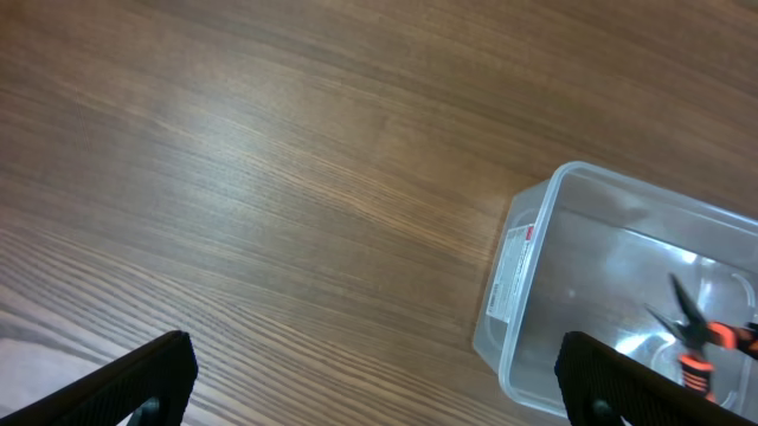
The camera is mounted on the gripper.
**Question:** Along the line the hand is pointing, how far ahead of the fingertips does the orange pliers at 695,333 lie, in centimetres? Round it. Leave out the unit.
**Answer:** 20

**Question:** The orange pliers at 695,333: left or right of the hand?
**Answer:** right

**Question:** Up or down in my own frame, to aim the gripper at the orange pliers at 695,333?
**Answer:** down

